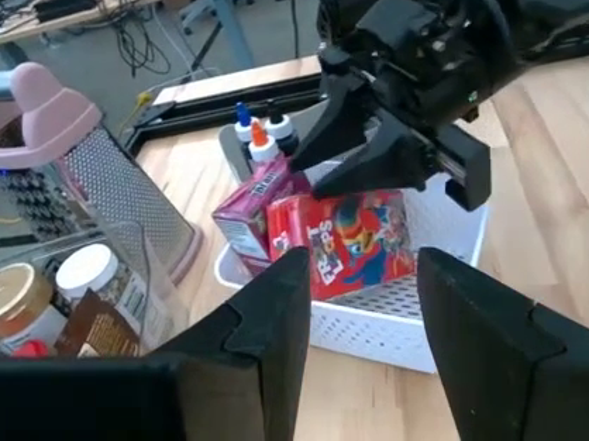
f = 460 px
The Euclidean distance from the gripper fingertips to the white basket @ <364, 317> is 8.2 in.
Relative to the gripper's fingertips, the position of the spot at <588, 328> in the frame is lower.
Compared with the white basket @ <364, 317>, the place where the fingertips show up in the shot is higher.
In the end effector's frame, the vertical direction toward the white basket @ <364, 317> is down.
